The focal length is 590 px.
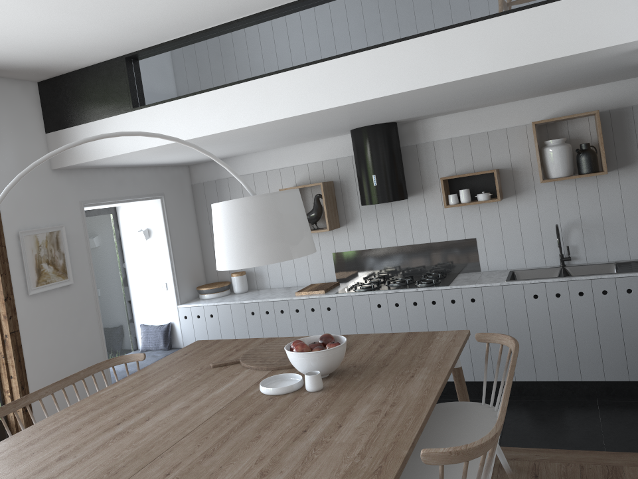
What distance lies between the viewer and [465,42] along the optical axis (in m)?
3.23

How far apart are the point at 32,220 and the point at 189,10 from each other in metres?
2.04

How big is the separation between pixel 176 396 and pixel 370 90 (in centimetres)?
202

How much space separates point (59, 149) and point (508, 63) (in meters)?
2.31

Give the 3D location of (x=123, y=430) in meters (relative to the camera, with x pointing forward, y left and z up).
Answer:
(2.58, 0.86, -0.84)

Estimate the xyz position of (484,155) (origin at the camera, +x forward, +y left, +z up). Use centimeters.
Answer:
(510, -141, 73)

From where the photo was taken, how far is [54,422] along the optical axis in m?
2.81

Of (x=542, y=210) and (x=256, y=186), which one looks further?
(x=256, y=186)

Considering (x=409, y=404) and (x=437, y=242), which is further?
(x=437, y=242)

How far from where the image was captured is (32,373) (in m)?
4.15

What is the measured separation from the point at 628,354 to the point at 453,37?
8.77 ft

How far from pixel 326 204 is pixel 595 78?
2357mm

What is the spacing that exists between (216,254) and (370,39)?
1.76m

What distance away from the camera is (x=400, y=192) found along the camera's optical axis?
5.09m

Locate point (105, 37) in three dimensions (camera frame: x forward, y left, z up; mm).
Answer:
(3617, 1371, 1292)

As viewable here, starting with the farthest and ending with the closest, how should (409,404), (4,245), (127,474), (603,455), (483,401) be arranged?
(4,245) → (603,455) → (483,401) → (409,404) → (127,474)

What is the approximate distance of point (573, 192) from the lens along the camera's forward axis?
4.89 meters

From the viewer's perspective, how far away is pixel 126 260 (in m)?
5.98

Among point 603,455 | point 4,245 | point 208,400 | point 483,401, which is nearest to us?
point 208,400

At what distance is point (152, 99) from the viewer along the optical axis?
4.12 m

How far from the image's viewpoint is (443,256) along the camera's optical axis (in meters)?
5.34

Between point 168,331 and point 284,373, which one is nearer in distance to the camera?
point 284,373

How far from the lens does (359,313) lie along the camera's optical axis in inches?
201
